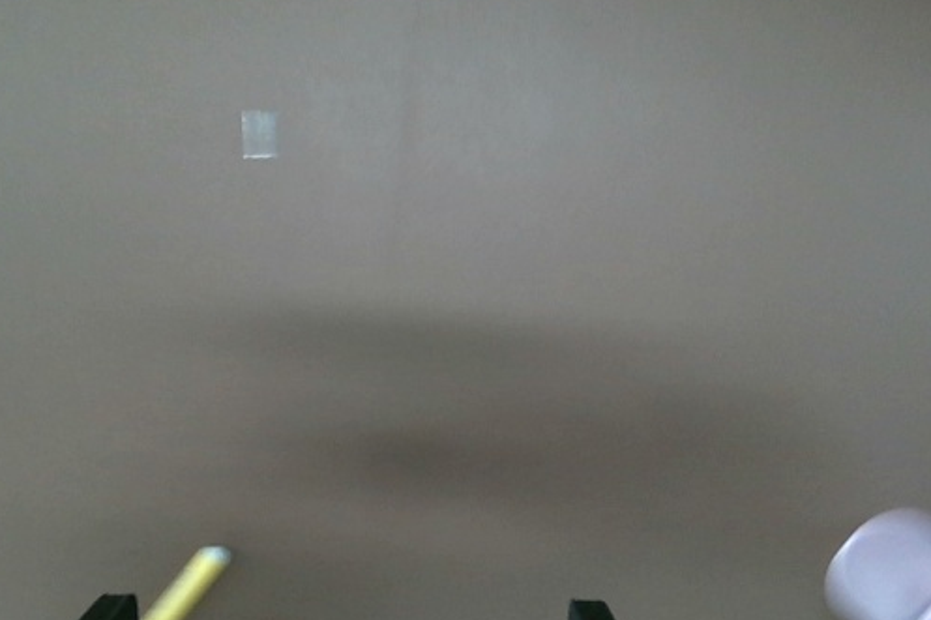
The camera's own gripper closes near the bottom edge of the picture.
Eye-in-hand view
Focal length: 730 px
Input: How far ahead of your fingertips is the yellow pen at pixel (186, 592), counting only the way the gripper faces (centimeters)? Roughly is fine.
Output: 36 centimeters
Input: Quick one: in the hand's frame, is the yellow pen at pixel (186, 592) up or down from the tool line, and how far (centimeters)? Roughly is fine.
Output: Down 16 centimeters
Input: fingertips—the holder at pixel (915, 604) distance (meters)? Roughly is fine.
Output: 0.44 meters
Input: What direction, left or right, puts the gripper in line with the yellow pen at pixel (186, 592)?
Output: Left
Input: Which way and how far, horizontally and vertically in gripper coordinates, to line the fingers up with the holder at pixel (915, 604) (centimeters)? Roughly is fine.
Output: Right 33 centimeters / down 12 centimeters
